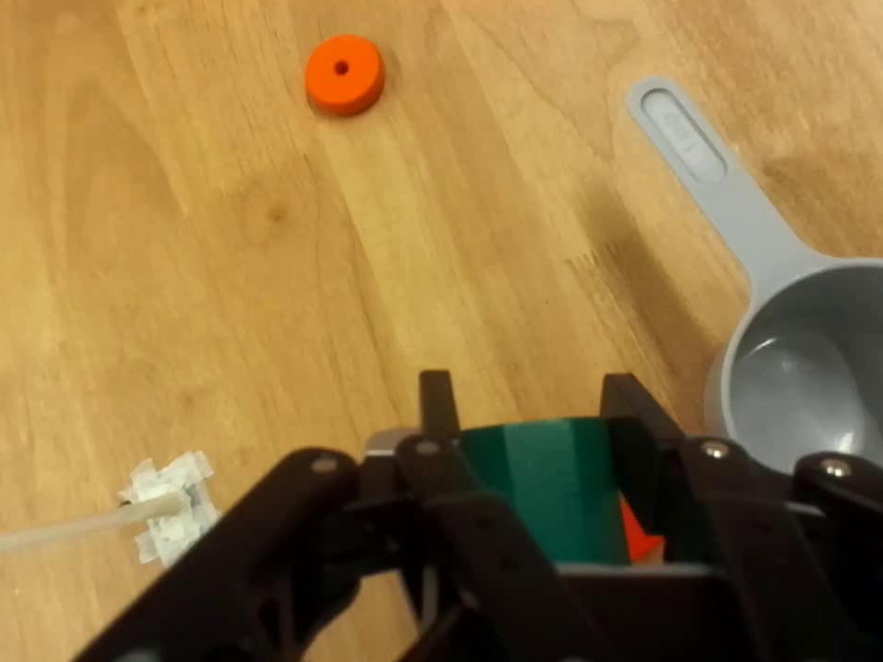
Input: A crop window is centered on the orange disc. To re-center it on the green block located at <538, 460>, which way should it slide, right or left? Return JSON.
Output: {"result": "right"}
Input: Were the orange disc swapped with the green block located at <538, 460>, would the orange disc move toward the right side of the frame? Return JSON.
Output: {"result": "yes"}
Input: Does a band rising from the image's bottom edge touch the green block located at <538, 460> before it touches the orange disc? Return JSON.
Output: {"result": "yes"}
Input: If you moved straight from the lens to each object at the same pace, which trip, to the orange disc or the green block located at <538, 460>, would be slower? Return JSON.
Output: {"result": "the orange disc"}
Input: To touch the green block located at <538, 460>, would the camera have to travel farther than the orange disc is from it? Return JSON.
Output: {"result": "no"}
